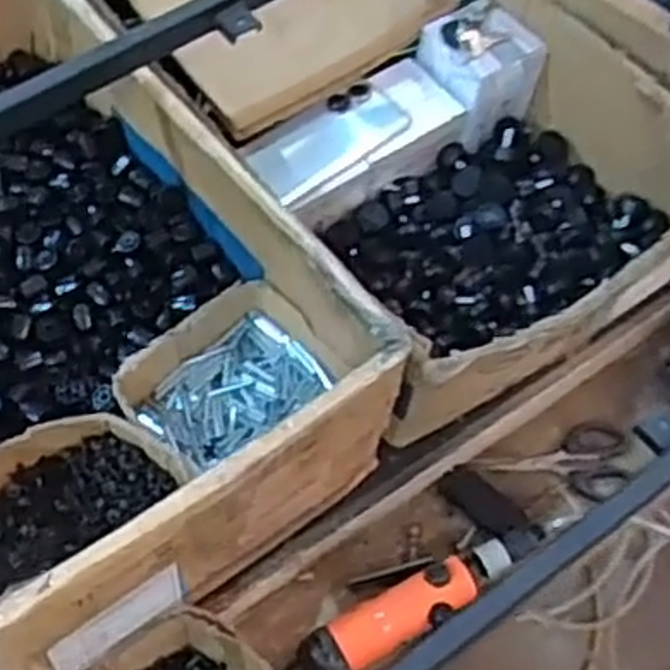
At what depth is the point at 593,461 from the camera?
3.096 ft

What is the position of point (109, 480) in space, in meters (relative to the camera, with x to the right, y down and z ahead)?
(-0.167, 0.107, 0.789)

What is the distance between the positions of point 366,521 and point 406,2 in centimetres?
48.3

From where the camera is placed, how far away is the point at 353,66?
3.274 ft

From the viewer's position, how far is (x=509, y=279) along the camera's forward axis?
95.1 centimetres

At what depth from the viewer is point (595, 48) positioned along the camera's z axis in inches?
39.04

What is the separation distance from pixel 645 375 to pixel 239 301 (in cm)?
38.4

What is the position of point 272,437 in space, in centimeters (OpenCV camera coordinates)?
(-4.0, 6.5, 69.0)

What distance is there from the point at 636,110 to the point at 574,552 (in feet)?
1.596

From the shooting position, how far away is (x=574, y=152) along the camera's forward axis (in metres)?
1.047

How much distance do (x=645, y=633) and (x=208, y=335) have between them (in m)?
0.913

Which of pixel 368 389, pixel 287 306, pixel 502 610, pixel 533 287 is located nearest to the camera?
pixel 502 610

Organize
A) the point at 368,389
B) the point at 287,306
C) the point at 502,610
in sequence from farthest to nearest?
the point at 287,306, the point at 368,389, the point at 502,610

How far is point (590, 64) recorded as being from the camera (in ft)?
3.286

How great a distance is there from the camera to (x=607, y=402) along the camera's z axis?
3.176 feet

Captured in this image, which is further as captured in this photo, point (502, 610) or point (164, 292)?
point (164, 292)

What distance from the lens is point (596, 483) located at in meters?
0.929

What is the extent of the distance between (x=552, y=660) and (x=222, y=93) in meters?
0.900

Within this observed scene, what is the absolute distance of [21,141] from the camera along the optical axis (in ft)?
3.130

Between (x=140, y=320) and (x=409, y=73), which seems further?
(x=409, y=73)

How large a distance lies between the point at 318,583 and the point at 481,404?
194 millimetres

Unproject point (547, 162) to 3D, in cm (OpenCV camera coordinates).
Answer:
(19.7, -16.2, 104.6)
